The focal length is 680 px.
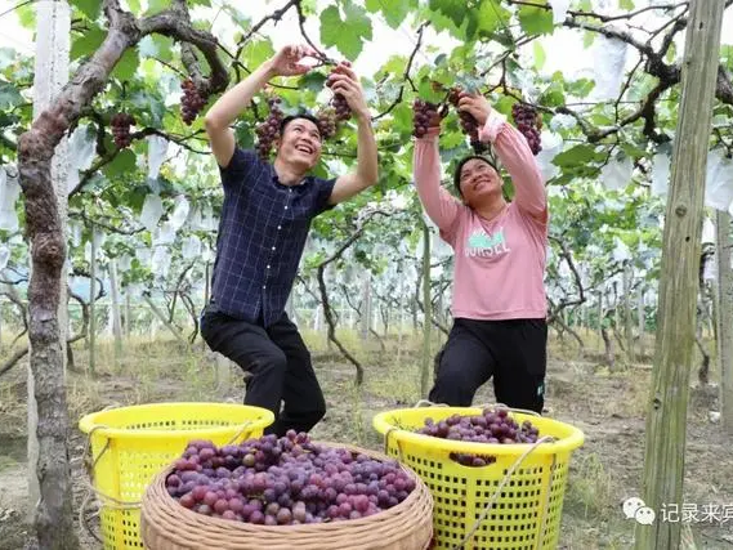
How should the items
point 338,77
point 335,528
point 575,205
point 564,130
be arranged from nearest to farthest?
point 335,528 < point 338,77 < point 564,130 < point 575,205

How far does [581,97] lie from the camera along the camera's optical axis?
10.9ft

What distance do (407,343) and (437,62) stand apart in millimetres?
13799

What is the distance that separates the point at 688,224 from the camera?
1445 mm

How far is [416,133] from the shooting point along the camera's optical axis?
2648 millimetres

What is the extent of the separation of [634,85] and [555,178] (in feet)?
2.08

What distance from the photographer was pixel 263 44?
9.44 feet

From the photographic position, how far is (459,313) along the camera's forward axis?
260 centimetres

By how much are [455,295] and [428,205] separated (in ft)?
1.23

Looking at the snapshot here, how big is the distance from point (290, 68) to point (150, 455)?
137 centimetres

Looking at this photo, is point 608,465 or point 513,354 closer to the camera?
point 513,354

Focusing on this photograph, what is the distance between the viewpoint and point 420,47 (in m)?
2.53

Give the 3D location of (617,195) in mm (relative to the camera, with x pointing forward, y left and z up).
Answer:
(8138, -3005, 956)

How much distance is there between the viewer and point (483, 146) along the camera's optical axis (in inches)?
117

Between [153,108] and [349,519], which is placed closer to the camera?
[349,519]

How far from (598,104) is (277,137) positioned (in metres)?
1.51

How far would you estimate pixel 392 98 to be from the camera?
9.59ft

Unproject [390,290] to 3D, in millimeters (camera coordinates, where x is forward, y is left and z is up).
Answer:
(20997, -758, -479)

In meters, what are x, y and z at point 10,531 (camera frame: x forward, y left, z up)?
(2.72, 1.44, -1.04)

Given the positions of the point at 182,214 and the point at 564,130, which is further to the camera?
the point at 182,214

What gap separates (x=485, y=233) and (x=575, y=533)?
54.9 inches

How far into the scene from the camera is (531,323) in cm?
254

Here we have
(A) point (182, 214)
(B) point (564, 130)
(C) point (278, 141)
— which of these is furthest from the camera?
(A) point (182, 214)
